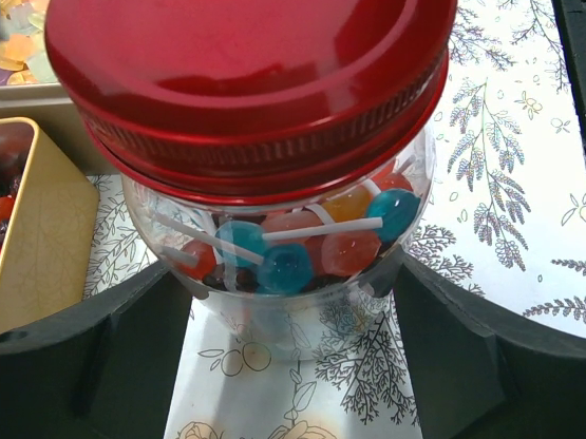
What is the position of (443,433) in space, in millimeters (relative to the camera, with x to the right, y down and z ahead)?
(35, 50, 97)

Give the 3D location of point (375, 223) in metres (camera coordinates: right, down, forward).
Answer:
(0.016, 0.001, 0.078)

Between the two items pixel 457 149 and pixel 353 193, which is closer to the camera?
pixel 353 193

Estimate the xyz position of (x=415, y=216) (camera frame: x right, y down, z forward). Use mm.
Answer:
(26, -1, 89)

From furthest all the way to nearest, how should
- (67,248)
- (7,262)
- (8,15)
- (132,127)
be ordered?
(8,15)
(67,248)
(7,262)
(132,127)

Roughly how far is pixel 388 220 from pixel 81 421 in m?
0.067

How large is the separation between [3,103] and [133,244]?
0.077 m

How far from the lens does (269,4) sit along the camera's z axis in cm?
6.0

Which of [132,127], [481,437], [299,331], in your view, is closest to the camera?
[132,127]

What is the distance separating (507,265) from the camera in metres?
0.172

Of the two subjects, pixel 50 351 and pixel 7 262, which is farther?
pixel 7 262

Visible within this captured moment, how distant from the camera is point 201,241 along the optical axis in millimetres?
76

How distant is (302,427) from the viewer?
15.1cm

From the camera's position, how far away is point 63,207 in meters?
0.173

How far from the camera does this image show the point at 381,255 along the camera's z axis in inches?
3.43

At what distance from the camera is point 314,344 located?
0.133m

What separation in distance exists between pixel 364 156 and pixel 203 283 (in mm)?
48

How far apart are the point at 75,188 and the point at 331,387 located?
0.451ft

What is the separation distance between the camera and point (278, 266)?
79mm

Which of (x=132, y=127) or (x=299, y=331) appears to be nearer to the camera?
(x=132, y=127)

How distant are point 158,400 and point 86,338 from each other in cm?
4.6

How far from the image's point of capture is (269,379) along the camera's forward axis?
0.159 m
